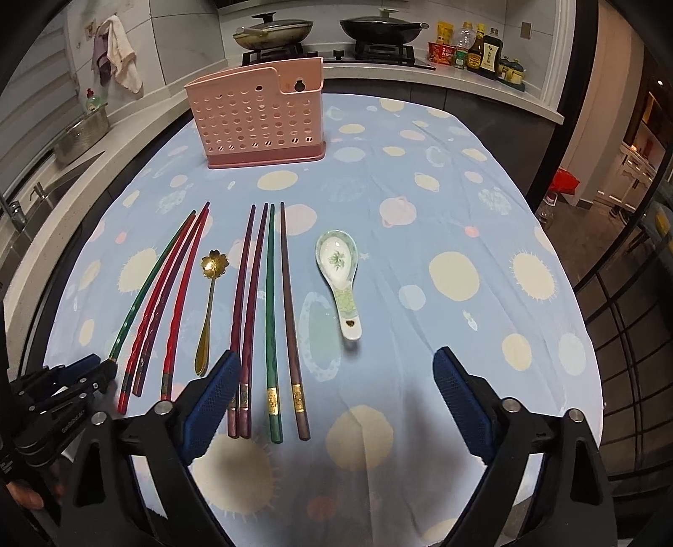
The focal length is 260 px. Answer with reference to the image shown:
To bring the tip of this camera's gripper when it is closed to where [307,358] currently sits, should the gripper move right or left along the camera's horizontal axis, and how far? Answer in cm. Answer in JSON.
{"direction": "left", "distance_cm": 2.3}

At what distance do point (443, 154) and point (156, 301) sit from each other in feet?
1.424

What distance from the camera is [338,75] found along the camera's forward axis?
0.594 metres

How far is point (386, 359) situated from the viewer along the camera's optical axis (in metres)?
0.183

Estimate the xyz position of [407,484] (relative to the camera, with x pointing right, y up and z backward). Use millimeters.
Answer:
(46, -134, -130)

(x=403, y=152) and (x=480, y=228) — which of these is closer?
(x=480, y=228)

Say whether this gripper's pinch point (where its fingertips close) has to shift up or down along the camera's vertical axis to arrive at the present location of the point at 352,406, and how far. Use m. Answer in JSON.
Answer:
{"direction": "down", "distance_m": 0.048}

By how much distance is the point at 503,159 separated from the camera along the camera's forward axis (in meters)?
0.793

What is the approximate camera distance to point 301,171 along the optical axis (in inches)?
12.62

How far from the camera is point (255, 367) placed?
0.592ft

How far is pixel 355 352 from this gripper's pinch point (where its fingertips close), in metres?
0.060

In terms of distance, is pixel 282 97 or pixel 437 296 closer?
pixel 437 296

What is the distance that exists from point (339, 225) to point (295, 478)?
0.226m

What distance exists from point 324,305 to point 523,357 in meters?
0.181

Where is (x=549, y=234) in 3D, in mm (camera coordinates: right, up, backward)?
(1423, 328, -1302)

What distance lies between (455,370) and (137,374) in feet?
0.788

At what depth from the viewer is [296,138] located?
310 mm

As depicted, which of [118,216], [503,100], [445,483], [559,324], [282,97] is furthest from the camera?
[503,100]

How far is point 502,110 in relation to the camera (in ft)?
2.047

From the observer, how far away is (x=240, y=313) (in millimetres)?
204

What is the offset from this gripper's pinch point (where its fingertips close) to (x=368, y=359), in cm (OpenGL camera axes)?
(2.1, -1.9, -5.4)

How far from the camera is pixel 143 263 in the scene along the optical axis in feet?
0.785

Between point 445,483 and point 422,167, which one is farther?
point 422,167

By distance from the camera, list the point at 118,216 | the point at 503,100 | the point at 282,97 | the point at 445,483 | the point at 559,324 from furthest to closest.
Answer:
1. the point at 503,100
2. the point at 118,216
3. the point at 282,97
4. the point at 559,324
5. the point at 445,483

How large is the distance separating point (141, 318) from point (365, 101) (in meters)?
0.559

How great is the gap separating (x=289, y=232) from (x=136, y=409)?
224 millimetres

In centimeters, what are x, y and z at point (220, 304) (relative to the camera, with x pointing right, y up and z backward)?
(-10.3, -1.8, -21.1)
